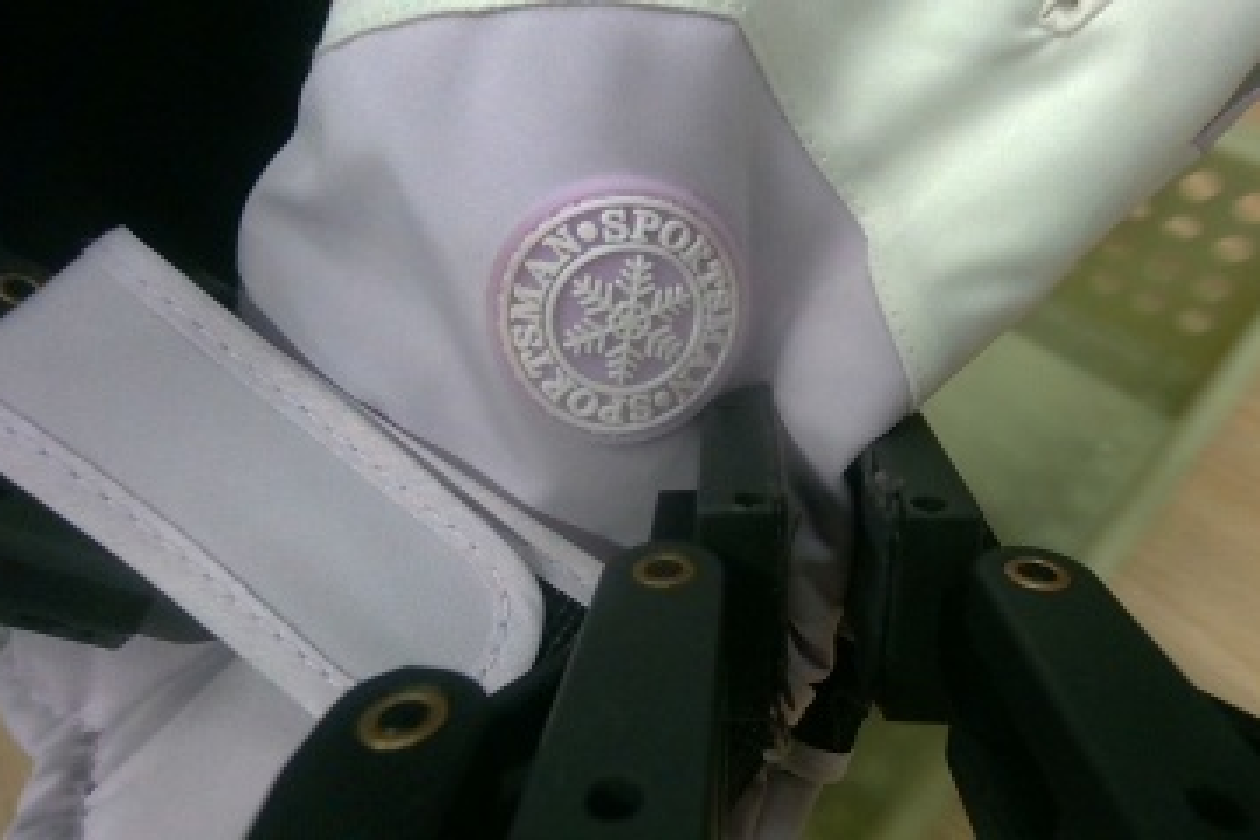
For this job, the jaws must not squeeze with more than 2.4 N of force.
**Question:** Find the true width of the round snowflake badge at (617, 316).
**Answer:** ~0.028 m.

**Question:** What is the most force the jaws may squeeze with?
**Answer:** The jaws may squeeze with at most 2.4 N.

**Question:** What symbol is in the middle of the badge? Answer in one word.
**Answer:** Snowflake

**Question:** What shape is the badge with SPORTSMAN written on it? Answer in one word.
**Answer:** Round

**Question:** Compute the depth of the round snowflake badge at (617, 316) in camera coordinates.
**Answer:** ~0.087 m.

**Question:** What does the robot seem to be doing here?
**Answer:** Gripping a pale fabric item

